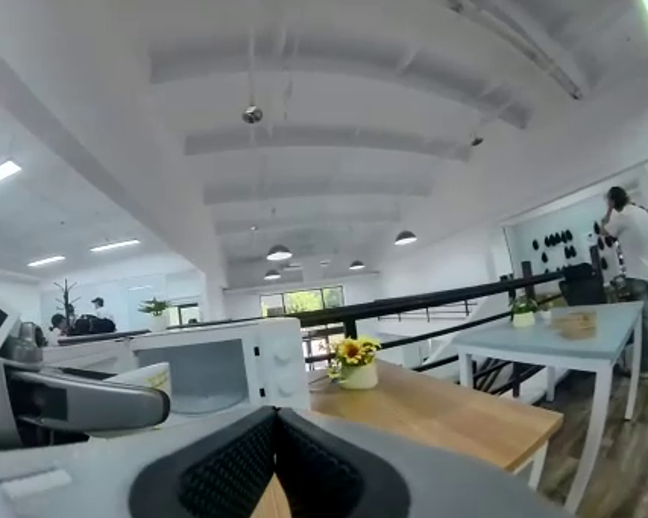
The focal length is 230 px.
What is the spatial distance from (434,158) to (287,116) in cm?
312.5

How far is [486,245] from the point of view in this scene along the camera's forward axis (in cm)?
466.5

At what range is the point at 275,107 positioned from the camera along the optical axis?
2.822 m

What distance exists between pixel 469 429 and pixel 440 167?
564.7 cm

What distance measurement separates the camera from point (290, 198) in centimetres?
493.1

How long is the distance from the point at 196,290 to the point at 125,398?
565.0cm

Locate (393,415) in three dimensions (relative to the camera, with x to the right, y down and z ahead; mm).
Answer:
(171, 341, 445)

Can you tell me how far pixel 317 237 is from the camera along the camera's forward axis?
20.267ft

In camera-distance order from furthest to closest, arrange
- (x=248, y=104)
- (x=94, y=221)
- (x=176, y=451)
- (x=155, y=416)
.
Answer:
(x=94, y=221) > (x=248, y=104) > (x=155, y=416) > (x=176, y=451)

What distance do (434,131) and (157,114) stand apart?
419.8 centimetres

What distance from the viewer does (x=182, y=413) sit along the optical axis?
1.329 ft

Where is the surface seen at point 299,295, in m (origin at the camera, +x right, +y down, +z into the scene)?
(-0.659, 0.998, 6.272)

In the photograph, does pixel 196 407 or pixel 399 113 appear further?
pixel 399 113

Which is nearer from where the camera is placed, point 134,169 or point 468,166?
point 134,169

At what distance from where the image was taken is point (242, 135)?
319.0 cm

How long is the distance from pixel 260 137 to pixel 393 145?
2.277m

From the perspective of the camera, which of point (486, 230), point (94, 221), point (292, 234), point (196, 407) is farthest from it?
point (292, 234)

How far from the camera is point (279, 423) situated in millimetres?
86

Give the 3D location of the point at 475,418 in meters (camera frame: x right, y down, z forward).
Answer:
(0.325, 0.302, 0.370)

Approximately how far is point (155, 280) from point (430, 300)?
218.33 inches

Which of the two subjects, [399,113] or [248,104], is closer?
[248,104]

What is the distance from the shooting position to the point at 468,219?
483.2 cm

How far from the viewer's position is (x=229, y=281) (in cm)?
581.5
